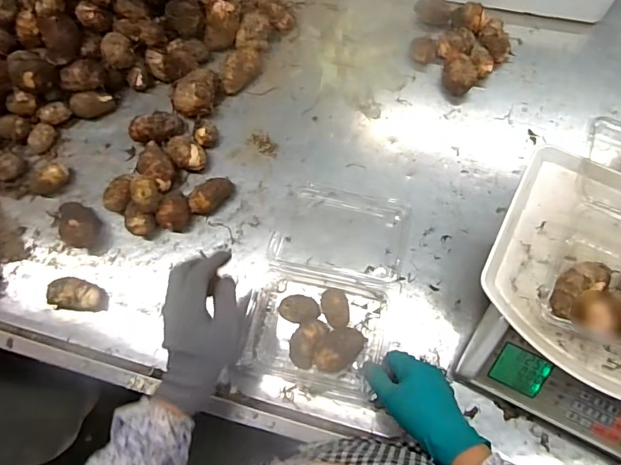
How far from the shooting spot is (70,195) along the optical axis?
0.71 m

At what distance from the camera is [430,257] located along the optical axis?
24.42 inches

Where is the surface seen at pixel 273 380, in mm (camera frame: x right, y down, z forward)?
(-45, 190, 604)

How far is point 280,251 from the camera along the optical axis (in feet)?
2.06

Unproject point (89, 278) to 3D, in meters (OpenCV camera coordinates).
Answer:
(-0.302, 0.061, 0.665)

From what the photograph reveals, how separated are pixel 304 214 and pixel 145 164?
22.9cm

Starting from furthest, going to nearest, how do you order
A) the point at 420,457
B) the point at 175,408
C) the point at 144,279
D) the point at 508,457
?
the point at 144,279 > the point at 508,457 > the point at 175,408 > the point at 420,457

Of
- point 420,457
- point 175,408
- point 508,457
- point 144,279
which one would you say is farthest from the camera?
point 144,279

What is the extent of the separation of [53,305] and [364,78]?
547mm

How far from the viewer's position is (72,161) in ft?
2.35

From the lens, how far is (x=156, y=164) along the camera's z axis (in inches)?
25.63

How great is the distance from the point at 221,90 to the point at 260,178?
0.16m

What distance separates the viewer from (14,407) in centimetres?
117.0

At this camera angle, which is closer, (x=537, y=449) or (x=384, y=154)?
(x=537, y=449)

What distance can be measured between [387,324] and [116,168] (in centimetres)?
46.0

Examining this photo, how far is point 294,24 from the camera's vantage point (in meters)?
0.73

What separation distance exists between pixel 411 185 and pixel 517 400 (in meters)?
0.31

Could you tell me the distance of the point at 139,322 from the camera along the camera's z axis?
0.64 m

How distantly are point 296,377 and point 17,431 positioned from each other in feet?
3.16

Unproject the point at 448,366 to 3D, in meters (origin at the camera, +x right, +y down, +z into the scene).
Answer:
(0.178, 0.171, 0.578)

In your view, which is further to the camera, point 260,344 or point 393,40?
point 393,40

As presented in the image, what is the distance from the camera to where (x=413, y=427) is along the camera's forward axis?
465mm

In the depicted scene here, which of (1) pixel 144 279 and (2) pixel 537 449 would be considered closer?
(2) pixel 537 449
